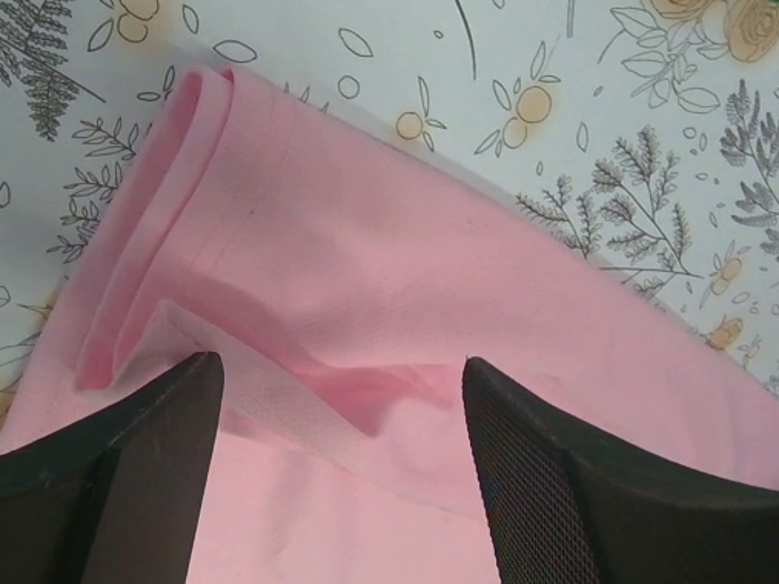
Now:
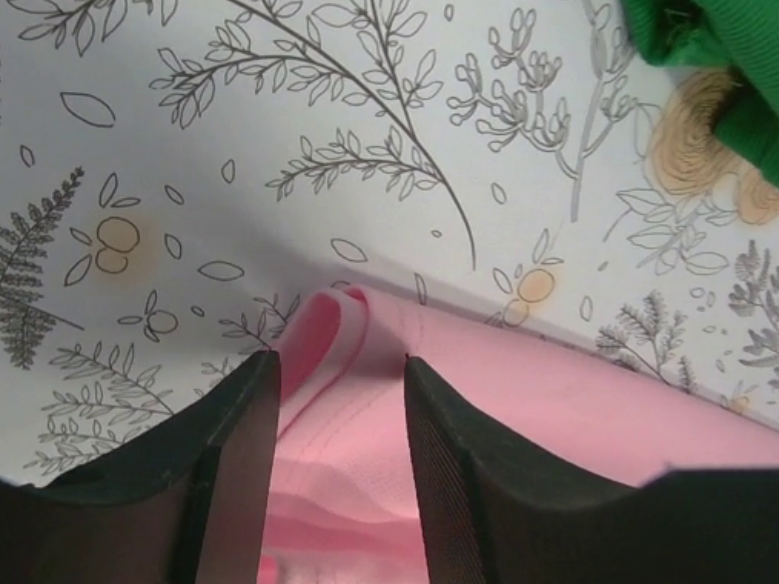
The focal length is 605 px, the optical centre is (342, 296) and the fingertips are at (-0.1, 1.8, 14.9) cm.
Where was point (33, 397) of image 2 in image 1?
[56, 172]
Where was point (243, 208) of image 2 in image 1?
out of view
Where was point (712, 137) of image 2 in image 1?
out of view
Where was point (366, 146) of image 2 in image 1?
out of view
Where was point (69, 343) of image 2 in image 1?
[92, 116]
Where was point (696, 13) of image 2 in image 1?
out of view
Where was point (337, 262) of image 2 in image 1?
[345, 54]
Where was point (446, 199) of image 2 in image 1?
out of view
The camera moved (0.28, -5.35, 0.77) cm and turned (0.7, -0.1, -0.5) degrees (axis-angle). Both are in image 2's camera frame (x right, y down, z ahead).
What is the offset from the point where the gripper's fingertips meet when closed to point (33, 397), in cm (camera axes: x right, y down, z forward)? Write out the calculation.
Match in image 1: (56, 172)
Lens distortion: small
With the camera's turn undone = (56, 172) rotated by (-0.7, 0.1, 0.5) degrees = (59, 177)
Shift in y = 177 - 397 = -220 px
Pixels from centre = 177 - 296 = -119 px
Depth = (focal length * move down - pixels from centre * move ahead) / shift = (605 * (-5.35) - (-119) * 0.77) / (-220) = (-3236.75 - (-91.63)) / (-220) = -3145.12 / (-220) = 14.3 cm
Right of the camera = (x - centre x) * depth / focal length = (33 - 342) * 14.3 / 605 = -7.3 cm
Down from the camera = (y - centre y) * depth / focal length = (397 - 296) * 14.3 / 605 = 2.4 cm
Offset = (right, down, depth) - fingertips = (-7.3, 2.4, 14.3) - (-0.1, 1.8, 14.9) = (-7.2, 0.6, -0.6) cm
Is that point where the fingertips would close? no
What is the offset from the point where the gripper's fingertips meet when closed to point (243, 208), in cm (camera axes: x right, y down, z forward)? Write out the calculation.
Match in image 1: out of view, so can't triangulate
Depth ~ 13.7 cm
Right of the camera = (x - centre x) * depth / focal length = (243 - 342) * 13.7 / 605 = -2.2 cm
Down from the camera = (y - centre y) * depth / focal length = (208 - 296) * 13.7 / 605 = -2.0 cm
Offset = (right, down, depth) - fingertips = (-2.2, -2.0, 13.7) - (-0.1, 1.8, 14.9) = (-2.1, -3.8, -1.2) cm
Is that point where the fingertips would close? no
